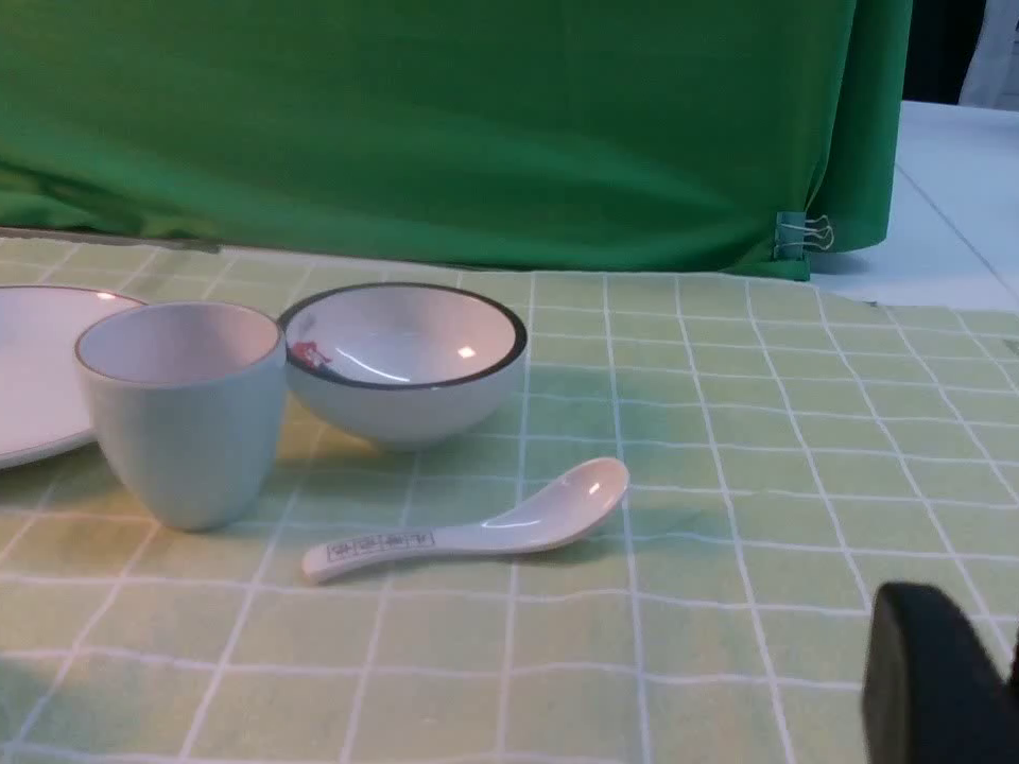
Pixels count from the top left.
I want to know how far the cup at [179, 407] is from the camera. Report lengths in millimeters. About 324 mm.
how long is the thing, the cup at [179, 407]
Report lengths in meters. About 0.087 m.
